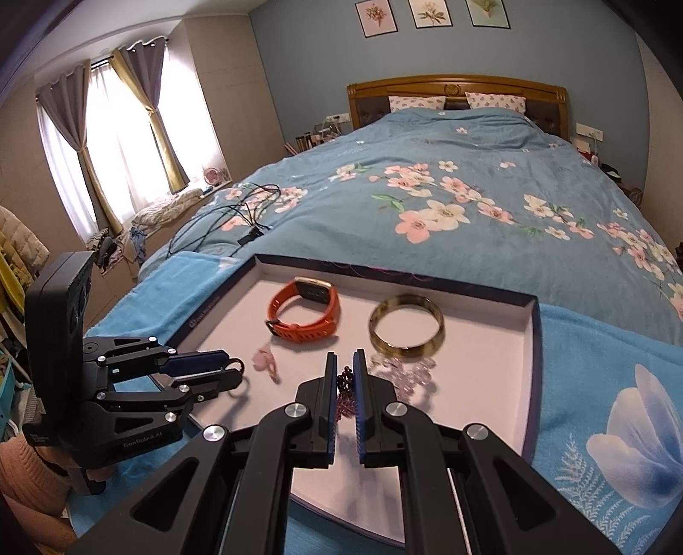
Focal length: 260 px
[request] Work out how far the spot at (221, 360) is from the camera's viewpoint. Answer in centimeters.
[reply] Around 19.6 cm.
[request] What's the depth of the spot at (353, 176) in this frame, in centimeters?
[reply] The depth is 63.5 cm.
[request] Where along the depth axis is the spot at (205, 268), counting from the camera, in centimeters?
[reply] It's roughly 36.8 cm from the lens.
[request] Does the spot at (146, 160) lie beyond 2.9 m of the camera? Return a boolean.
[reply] false
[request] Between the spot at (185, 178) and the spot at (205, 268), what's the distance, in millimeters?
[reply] That's roughly 2307 mm.
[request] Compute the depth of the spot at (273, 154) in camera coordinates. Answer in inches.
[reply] Looks like 97.4 in.
